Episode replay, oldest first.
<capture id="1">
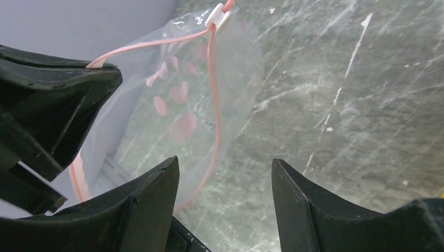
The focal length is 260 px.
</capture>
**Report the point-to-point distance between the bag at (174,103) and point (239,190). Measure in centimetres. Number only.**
27.1

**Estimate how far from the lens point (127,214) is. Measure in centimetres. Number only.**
8.1

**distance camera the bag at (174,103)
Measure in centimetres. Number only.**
60.4

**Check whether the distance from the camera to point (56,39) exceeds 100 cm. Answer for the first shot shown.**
No.

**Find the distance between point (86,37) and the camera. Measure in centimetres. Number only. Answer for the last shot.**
61.4

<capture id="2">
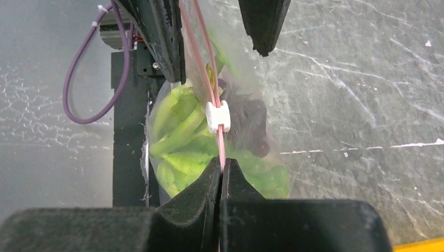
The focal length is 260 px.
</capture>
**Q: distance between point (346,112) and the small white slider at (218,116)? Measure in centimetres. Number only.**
36.9

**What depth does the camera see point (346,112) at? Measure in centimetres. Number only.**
43.1

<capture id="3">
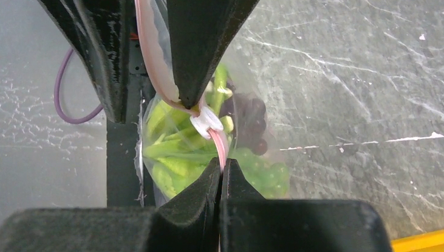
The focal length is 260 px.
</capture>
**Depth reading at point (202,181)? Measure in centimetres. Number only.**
10.5

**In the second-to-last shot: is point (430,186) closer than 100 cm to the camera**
Yes.

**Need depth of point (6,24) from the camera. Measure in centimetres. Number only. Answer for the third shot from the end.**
51.9

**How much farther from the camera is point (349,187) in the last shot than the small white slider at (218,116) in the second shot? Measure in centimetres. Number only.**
27.4

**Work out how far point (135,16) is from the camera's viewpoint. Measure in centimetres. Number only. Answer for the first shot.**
67.4

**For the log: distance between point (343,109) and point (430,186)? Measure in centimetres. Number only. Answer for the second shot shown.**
18.2

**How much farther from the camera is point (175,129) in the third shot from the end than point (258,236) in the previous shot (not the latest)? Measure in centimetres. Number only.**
54.8

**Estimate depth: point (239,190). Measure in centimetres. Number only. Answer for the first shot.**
43.0

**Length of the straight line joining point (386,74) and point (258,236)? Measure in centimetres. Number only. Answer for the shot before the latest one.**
51.0

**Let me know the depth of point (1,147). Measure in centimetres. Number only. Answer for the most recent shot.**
42.9

